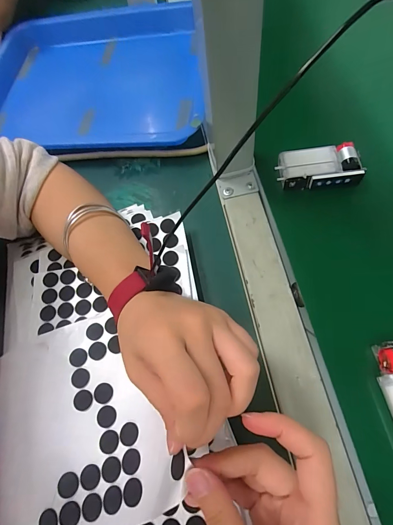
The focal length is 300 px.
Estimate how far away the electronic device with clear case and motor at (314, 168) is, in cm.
31.0
